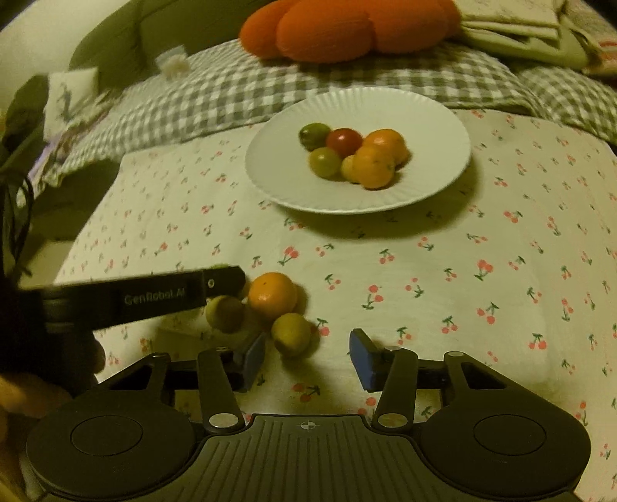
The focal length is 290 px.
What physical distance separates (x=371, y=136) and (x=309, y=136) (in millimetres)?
64

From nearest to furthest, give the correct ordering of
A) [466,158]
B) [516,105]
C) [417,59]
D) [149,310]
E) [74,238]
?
[149,310] < [466,158] < [516,105] < [417,59] < [74,238]

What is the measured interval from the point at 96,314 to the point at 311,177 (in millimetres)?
214

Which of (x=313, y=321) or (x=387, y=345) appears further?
(x=313, y=321)

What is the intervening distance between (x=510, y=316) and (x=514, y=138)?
223 mm

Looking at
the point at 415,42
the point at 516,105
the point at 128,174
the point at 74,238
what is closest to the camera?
the point at 516,105

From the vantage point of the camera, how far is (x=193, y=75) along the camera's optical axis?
44.4 cm

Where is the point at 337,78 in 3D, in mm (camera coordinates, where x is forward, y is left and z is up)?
(323, -37, 250)

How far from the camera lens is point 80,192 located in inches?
23.29

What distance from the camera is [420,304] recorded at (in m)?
0.18

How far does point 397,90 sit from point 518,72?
326 mm

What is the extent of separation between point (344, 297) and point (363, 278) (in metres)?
0.02

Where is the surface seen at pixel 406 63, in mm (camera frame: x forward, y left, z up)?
(303, -132, 275)

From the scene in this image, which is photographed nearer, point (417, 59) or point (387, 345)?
point (387, 345)

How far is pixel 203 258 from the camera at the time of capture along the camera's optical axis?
0.26 m

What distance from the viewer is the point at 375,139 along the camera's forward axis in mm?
234

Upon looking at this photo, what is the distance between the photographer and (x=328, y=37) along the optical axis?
267 mm

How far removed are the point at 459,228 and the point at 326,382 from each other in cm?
15.5

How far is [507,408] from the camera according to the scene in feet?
0.17

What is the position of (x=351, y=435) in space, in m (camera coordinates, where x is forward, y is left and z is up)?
(0.053, -0.009, -0.035)

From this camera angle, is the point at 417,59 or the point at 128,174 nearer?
the point at 417,59

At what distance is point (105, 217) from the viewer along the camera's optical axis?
1.171 feet

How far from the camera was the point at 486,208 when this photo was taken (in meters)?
0.21
